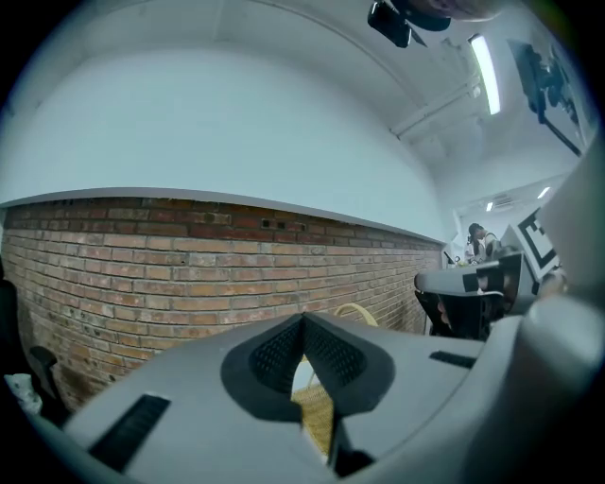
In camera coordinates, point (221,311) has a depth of 49.8cm.
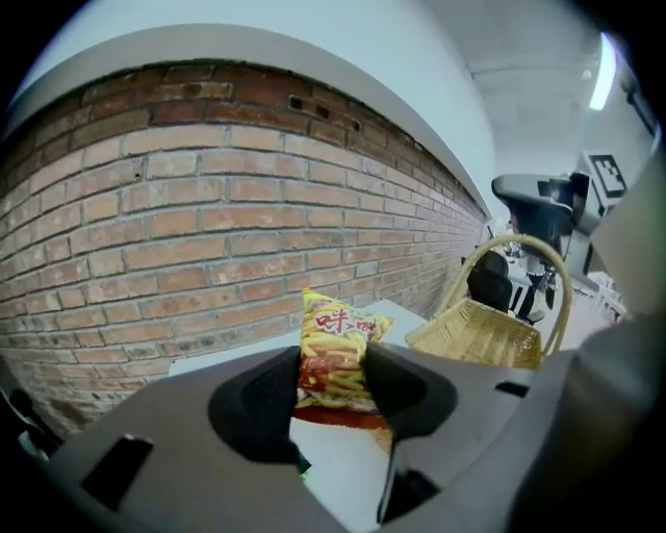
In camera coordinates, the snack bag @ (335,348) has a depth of 8.9cm.
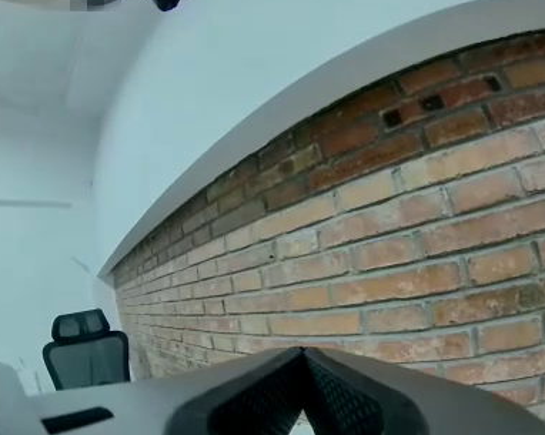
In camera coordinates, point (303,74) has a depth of 30.4cm.
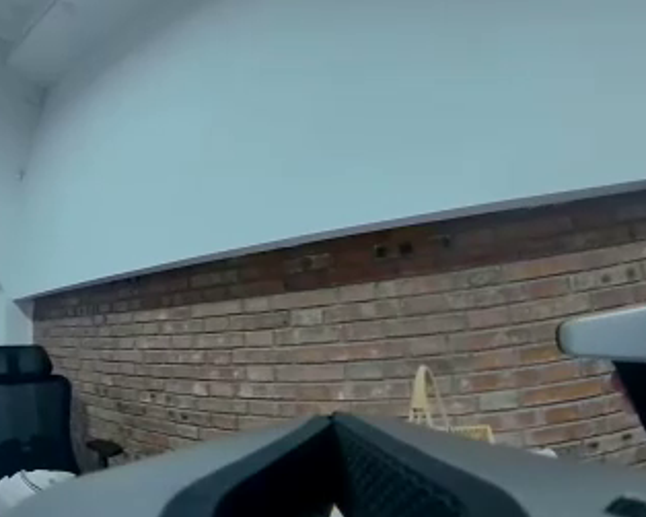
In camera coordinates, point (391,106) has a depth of 84.4cm.
